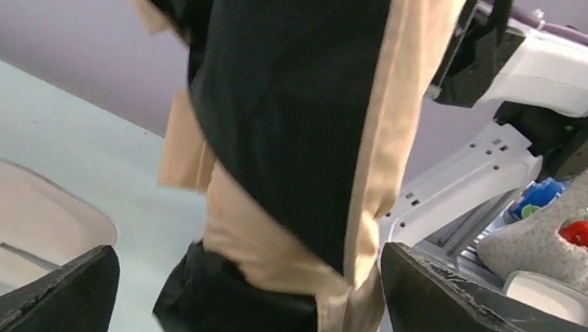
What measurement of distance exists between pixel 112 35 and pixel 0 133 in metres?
0.230

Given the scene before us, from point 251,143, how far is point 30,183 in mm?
466

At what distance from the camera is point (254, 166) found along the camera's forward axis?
93mm

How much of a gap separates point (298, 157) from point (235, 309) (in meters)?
0.040

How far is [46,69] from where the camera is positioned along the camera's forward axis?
2.441 feet

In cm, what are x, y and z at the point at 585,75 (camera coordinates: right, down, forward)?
(23.6, -7.3, 40.4)

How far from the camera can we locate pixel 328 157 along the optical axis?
9.0cm

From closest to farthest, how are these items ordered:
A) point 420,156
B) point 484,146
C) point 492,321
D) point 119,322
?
point 492,321, point 119,322, point 484,146, point 420,156

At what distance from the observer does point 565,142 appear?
46.3 cm

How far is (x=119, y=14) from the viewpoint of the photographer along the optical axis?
0.696 meters

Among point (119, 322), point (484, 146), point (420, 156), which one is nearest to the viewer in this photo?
point (119, 322)

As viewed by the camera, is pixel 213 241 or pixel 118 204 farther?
pixel 118 204

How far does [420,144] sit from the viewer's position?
774 millimetres

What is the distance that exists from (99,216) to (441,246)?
59.3cm

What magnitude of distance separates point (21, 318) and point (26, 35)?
782mm

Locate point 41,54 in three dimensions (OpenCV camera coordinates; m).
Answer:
(-0.412, -0.182, 0.734)

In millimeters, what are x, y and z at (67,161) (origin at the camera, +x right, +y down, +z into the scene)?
(-302, -7, 595)

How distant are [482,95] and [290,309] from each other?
263 millimetres

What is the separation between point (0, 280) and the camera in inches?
14.92

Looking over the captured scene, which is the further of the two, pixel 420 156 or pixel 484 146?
pixel 420 156

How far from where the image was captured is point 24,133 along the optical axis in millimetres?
599

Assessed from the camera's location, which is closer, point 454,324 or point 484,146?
point 454,324

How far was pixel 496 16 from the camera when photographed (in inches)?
11.44
